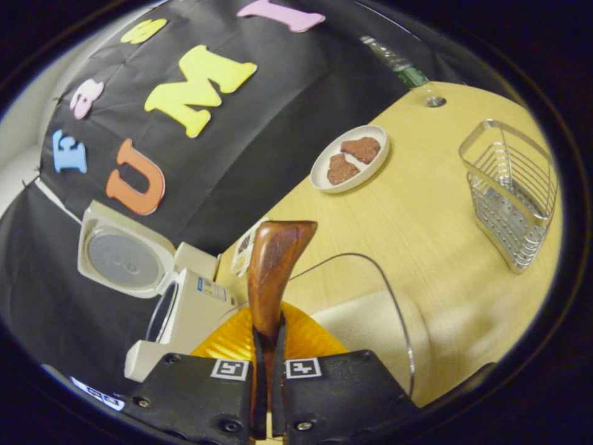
Compare the depth of the small divided dish @ 242,254 and the brown wooden spoon @ 273,271. Which is farther? Format: JSON
Answer:
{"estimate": "small divided dish"}
Tell me how far into the scene the open cooker @ 190,306 sits, measured from the camera. I need it in millimeters. Format: JSON
Answer:
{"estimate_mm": 233}
Say the depth of the spot at pixel 285,326. I need it in millimeters. Format: JSON
Answer:
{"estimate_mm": 94}
which one closer to camera, the wooden table @ 425,210 or the spot at pixel 151,107? Format: JSON
Answer:
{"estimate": "wooden table @ 425,210"}
how much deeper in the frame is the spot at pixel 286,175 than the spot at pixel 354,143
I need it in millimeters. Format: JSON
Answer:
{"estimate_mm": 188}
What's the depth of the spot at pixel 246,133 in this frame, in millimeters? Format: JSON
Answer:
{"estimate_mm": 537}
Guess how far the spot at pixel 290,88 is from the lens. I need it in millimeters. Format: JSON
Answer:
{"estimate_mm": 454}
How far into the scene is the spot at pixel 296,194, counting from the camera, in millimeters? Format: JSON
Answer:
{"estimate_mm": 577}
